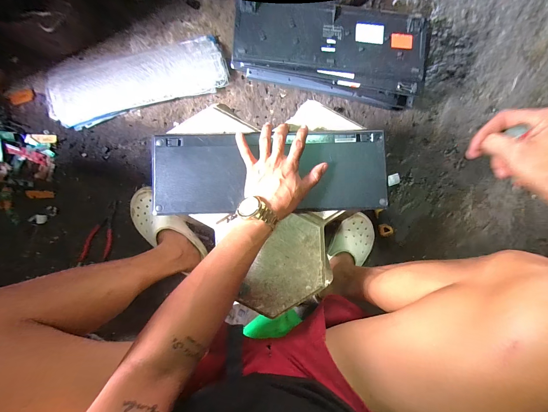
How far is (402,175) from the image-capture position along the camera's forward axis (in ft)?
2.369

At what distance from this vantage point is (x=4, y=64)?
614 mm

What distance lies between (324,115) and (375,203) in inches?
7.34

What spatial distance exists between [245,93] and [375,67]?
0.344 m

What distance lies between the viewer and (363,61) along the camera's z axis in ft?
1.928

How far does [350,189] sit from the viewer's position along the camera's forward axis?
1.460 feet

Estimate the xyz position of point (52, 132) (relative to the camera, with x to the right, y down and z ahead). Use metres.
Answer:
(-0.596, -0.197, 0.667)

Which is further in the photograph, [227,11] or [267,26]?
[227,11]

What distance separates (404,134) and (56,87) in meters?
0.958

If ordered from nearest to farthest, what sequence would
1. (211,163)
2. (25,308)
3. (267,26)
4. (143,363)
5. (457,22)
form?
1. (143,363)
2. (25,308)
3. (211,163)
4. (267,26)
5. (457,22)

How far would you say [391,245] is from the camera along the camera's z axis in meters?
0.717

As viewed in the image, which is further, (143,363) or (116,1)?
(116,1)

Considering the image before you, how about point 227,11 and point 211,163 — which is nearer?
point 211,163

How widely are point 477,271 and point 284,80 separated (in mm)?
575

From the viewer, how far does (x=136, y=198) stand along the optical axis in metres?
0.628

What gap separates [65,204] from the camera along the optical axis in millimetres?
682

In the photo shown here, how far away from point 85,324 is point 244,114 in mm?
581

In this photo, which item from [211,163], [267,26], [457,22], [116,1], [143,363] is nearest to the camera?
[143,363]

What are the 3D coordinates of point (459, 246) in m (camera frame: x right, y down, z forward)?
(0.537, 0.116, 0.716)

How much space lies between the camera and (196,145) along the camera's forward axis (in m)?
0.433

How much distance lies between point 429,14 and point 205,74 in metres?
0.691

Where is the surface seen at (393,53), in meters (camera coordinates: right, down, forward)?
(0.285, -0.361, 0.589)

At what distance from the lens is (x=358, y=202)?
0.446 m
